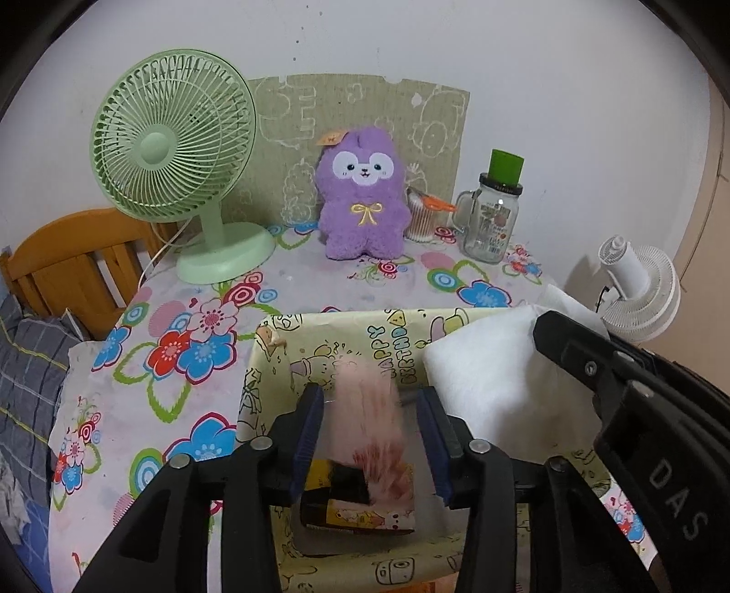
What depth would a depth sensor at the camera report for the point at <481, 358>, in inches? 4 inches
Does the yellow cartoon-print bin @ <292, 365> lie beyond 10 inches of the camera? no
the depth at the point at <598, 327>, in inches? 3 inches
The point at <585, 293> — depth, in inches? 28 inches
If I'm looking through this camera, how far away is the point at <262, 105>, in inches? 13 inches
